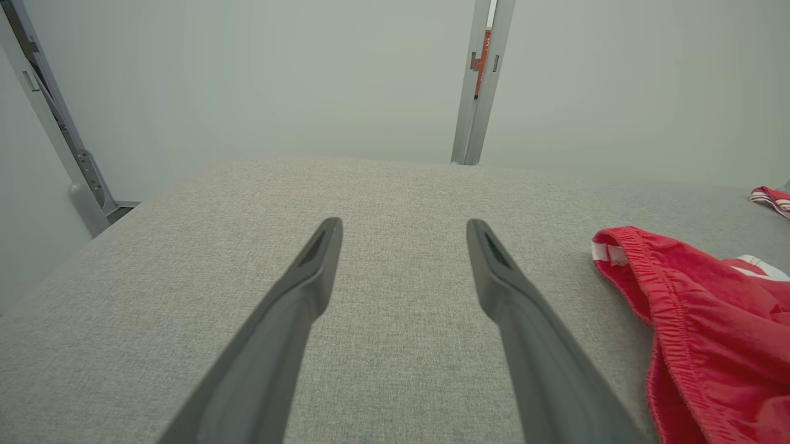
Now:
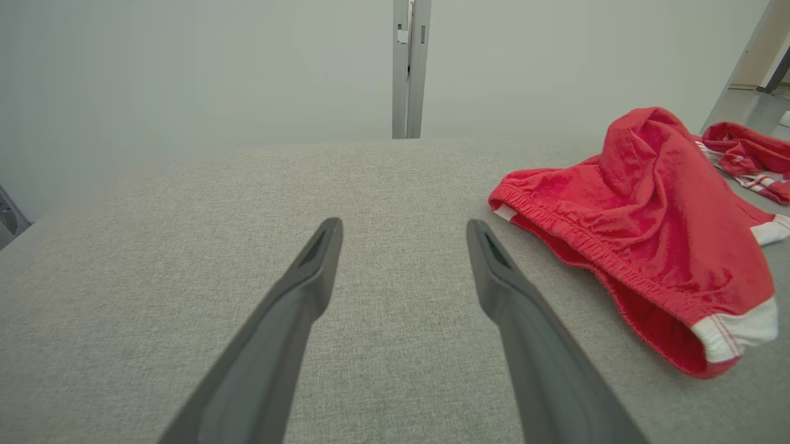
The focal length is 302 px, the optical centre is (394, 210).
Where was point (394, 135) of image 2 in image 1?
[452, 161]
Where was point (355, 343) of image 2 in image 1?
[434, 374]
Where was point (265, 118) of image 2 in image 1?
[333, 132]
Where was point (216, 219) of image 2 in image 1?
[298, 228]
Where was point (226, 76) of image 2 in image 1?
[304, 91]
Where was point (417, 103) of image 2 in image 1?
[480, 130]
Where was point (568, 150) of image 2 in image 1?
[646, 196]
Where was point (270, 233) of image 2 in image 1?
[349, 249]
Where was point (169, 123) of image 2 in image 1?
[247, 129]
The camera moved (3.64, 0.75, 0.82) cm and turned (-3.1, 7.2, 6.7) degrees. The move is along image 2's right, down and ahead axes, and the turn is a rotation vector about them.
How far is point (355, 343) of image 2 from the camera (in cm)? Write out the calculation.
Match in image 1: (434, 374)
Lens distortion: small
With the camera's turn undone = (434, 374) rotated by (3.1, -7.2, -6.7) degrees = (412, 348)
Shift in x = 412 - 355 = 57 px
Pixels from centre = 412 - 394 = 18 px
Depth = (focal length * move right - pixels from centre * move ahead) / shift = (302 * 3.64 - 18 * 0.82) / 57 = (1099.28 - 14.76) / 57 = 1084.52 / 57 = 19.0 cm
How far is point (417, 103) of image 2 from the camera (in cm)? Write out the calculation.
Match in image 1: (480, 130)
Lens distortion: small
With the camera's turn undone = (480, 130) rotated by (3.1, -7.2, -6.7) degrees = (431, 107)
Shift in x = 431 - 417 = 14 px
Pixels from centre = 431 - 394 = 37 px
Depth = (focal length * move right - pixels from centre * move ahead) / shift = (302 * 3.64 - 37 * 0.82) / 14 = (1099.28 - 30.34) / 14 = 1068.94 / 14 = 76.4 cm
